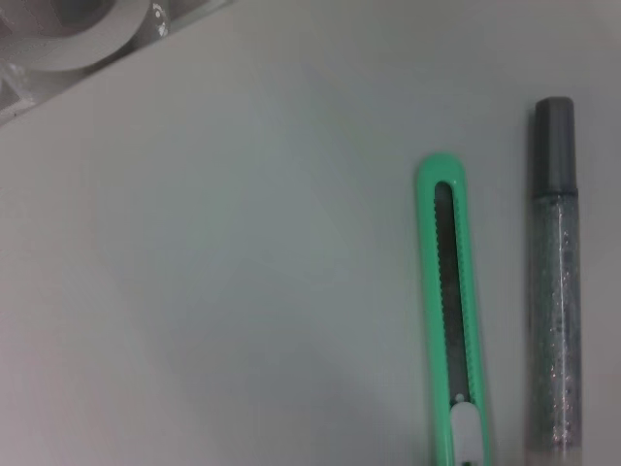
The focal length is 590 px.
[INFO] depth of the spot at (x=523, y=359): 188 mm
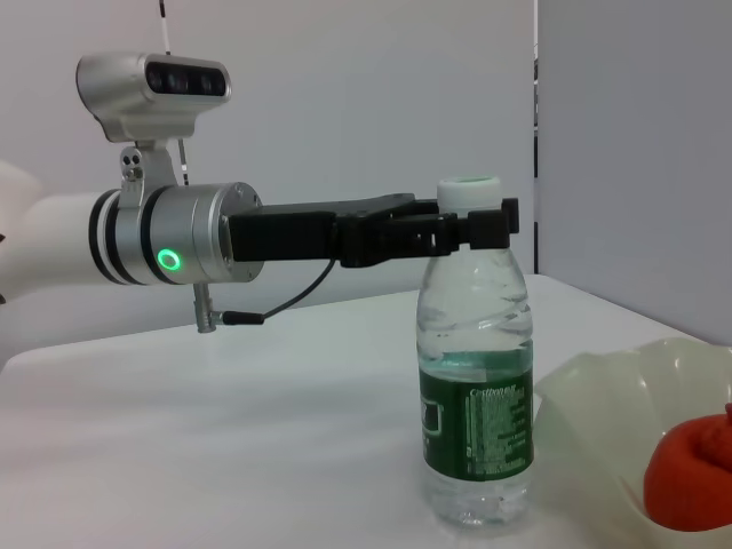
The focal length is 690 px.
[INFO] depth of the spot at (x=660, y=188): 631 mm
